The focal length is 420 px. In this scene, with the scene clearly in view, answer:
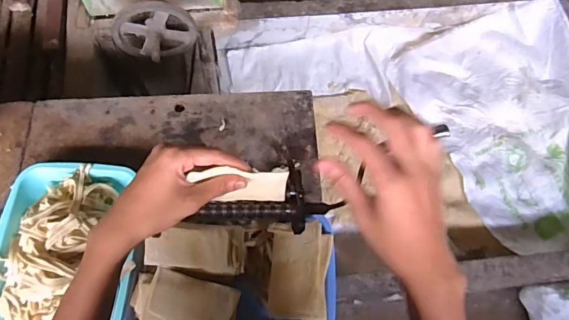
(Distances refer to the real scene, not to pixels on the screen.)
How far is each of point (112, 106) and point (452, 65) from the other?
1.463m

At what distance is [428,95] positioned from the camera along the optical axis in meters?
1.739

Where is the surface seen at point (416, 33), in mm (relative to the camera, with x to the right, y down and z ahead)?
(557, -541, 1834)

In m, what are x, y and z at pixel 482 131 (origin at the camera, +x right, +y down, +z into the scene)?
(0.761, -0.115, 1.713)

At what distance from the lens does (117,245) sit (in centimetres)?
37.9

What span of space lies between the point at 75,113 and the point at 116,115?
79 millimetres

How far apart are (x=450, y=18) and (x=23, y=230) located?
1767 mm

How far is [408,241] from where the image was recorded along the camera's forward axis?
1.207 feet

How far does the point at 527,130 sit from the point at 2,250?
1.797 metres

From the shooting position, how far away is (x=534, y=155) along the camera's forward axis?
1747 mm

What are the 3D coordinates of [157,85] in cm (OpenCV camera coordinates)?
(-37.3, -22.0, 121.0)

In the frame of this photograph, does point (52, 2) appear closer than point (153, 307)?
No

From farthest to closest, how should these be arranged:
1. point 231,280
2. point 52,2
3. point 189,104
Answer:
point 52,2, point 189,104, point 231,280

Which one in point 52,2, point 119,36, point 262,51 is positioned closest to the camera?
point 119,36

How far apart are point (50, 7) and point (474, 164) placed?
1.578 metres

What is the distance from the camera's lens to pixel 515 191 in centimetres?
167.1

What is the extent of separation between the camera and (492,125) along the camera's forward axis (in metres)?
1.714

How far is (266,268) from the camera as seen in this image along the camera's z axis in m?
0.679

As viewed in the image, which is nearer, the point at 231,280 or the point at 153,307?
the point at 153,307

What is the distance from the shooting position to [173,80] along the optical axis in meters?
1.226

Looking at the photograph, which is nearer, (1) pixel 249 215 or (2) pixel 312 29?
(1) pixel 249 215

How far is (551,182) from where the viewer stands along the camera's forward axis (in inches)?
67.28

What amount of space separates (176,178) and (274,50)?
4.869 ft
